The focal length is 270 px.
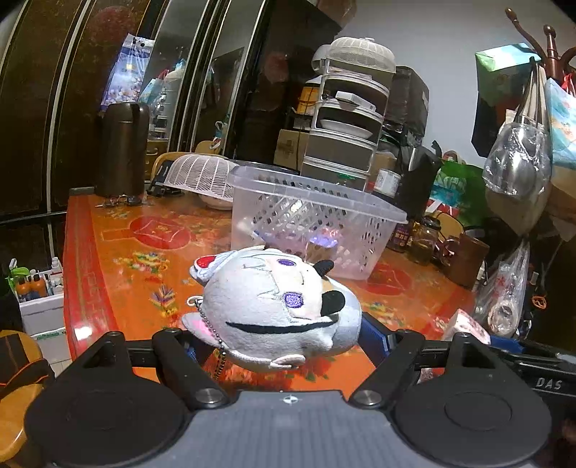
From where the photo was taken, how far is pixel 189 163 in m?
0.552

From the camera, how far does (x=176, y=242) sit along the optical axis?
430 millimetres

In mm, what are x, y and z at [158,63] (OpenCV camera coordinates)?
(-579, -860, 870)

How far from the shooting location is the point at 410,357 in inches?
3.20

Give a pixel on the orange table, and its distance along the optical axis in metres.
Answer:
(144, 259), 0.355 metres

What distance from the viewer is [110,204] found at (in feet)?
1.732

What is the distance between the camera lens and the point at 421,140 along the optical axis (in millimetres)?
1306

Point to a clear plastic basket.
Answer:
[313,230]

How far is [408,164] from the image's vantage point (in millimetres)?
680

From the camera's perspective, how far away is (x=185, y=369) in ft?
0.240

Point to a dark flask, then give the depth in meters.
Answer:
(121,147), 0.556 meters

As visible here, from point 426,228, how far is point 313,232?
0.358 m

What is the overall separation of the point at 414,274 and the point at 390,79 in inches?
25.78

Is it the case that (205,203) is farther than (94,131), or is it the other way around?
(94,131)

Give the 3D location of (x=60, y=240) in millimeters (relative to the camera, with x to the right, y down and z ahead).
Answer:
(-1015, -64, 878)

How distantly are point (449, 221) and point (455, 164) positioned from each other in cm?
31.2

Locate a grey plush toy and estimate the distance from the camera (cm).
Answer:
(273, 305), 10.9 cm

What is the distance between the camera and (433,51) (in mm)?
1106

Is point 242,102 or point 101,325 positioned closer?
point 101,325

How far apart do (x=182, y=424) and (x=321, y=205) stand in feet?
1.101
